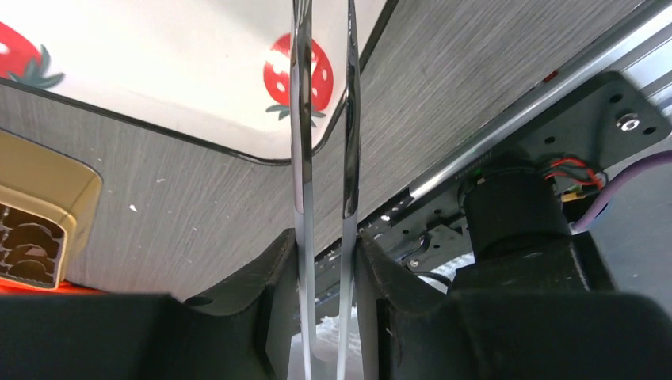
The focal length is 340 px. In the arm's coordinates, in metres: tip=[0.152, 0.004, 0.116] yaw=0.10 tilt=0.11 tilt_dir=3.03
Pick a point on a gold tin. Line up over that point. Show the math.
Gold tin: at (50, 185)
Going straight down, the gripper lands at: (342, 108)
Error right in the image ≈ -0.232 m
Error up in the image ≈ -0.077 m
Image right, in the arm's axes = (cos(yaw), sin(yaw)) = (cos(0.10), sin(0.10)) = (0.995, 0.100)
Image up, in the arm's axes = (-sin(yaw), cos(yaw)) = (-0.100, 0.995)
Move = error right · image right + error up · image up = -0.232 · (0.995, 0.100) + (-0.077) · (-0.100, 0.995) = (-0.223, -0.100) m
Goal = tip + move = (0.152, 0.004) + (-0.223, -0.100) = (-0.071, -0.096) m
Distance to move = √((-0.223)² + (-0.100)²) = 0.244 m
Lined up already (within 0.02 m)? 0.244 ≥ 0.02, so no
